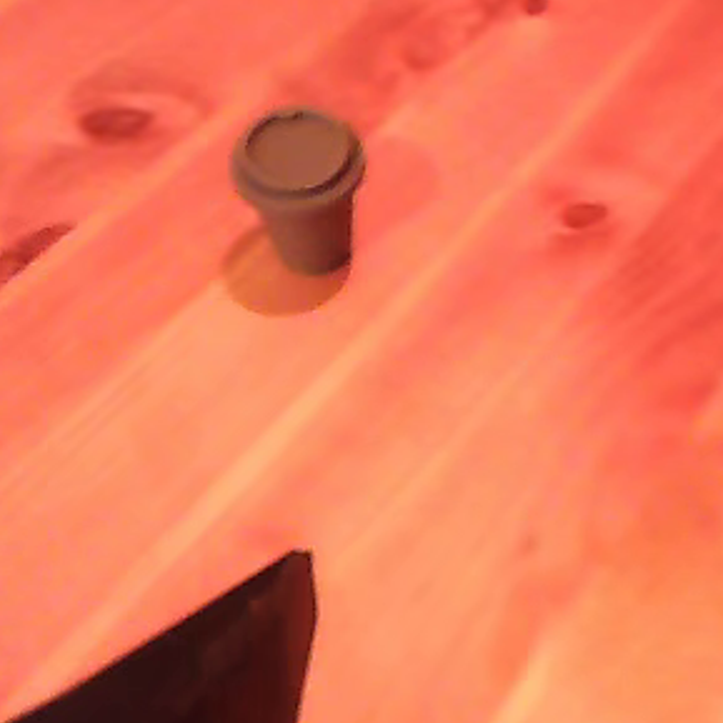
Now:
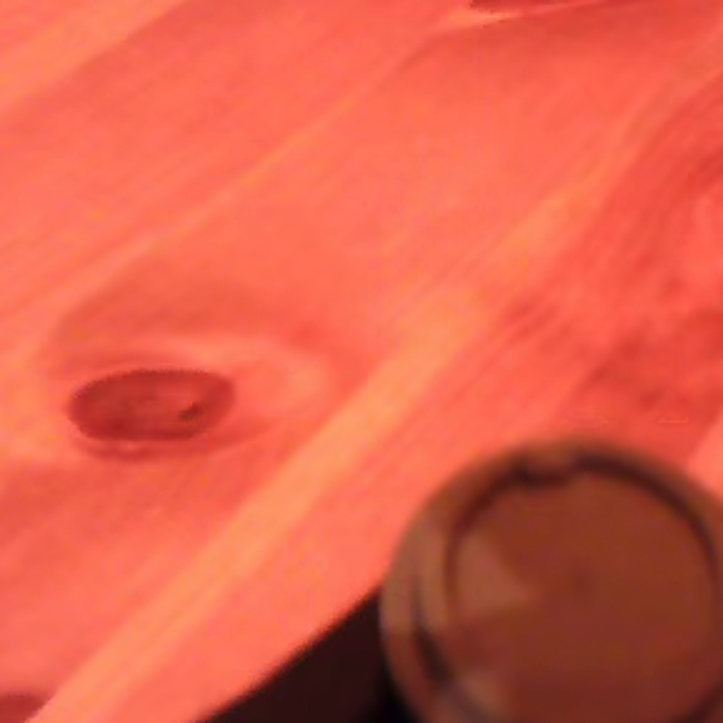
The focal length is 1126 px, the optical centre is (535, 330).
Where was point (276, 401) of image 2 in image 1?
[173, 121]
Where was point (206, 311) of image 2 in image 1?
[140, 84]
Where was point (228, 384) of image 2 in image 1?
[152, 114]
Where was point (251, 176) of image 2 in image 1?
[163, 22]
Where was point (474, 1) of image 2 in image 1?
out of view
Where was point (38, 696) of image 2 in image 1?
[72, 225]
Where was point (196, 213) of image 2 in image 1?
[135, 40]
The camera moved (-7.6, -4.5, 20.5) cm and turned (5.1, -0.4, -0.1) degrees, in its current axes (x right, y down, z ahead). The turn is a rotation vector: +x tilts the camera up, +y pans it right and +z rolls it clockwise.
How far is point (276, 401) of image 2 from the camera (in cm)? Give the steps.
Match in image 1: (173, 121)
Lens distortion: small
Without the rotation = (173, 121) rotated by (-5.1, 0.4, 0.1) degrees = (186, 223)
Parallax in y = 223 - 401 = -178 px
Pixels from centre = 223 - 330 = -107 px
Depth = (focal length * move down - pixels from centre * move ahead) / parallax = (1126 * (-4.5) - (-107) * 20.5) / (-178) = (-5067 - (-2193.5)) / (-178) = -2873.5 / (-178) = 16.1 cm
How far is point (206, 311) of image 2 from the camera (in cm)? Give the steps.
Match in image 1: (140, 84)
Lens distortion: small
Without the rotation = (140, 84) rotated by (-5.1, 0.4, 0.1) degrees = (155, 187)
Parallax in y = 187 - 311 = -124 px
Pixels from centre = 187 - 330 = -143 px
Depth = (focal length * move down - pixels from centre * move ahead) / parallax = (1126 * (-4.5) - (-143) * 20.5) / (-124) = (-5067 - (-2931.5)) / (-124) = -2135.5 / (-124) = 17.2 cm
